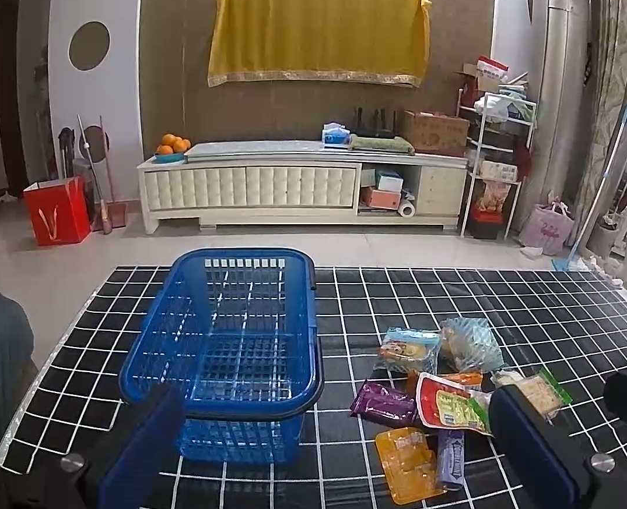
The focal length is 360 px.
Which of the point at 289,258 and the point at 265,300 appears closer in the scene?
the point at 289,258

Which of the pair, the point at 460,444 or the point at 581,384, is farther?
the point at 581,384

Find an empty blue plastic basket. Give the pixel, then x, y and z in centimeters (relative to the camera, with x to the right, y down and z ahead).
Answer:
(227, 354), at (-12.1, 13.9, 47.8)

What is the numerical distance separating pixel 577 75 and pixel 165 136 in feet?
7.56

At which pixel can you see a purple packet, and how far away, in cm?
(381, 401), 40.1 cm

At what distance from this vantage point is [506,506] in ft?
0.87

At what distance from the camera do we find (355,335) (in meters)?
0.52

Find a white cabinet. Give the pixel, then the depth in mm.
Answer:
(305, 186), 1780 mm

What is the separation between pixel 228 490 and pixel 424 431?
0.758 feet

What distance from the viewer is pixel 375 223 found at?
196.0 cm

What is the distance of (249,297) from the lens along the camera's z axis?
1.956ft

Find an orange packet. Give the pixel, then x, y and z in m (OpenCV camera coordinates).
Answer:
(409, 463), at (0.100, 0.222, 0.323)

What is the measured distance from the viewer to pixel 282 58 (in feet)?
5.61

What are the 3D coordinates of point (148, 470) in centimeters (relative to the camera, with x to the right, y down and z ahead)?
(-4.8, 5.9, 7.9)

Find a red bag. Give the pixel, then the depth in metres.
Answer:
(59, 214), 1.643 metres

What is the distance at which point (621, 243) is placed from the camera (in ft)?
6.50

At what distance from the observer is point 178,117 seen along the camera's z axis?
1.91m

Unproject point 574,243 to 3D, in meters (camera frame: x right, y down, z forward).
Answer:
(1.564, -0.094, 1.742)

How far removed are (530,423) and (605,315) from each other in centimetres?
72.8

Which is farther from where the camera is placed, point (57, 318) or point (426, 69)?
point (426, 69)

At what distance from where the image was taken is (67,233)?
1.71 m

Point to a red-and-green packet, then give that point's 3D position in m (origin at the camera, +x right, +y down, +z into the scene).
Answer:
(449, 404), at (0.162, 0.178, 0.377)

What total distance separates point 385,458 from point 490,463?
4.92 inches
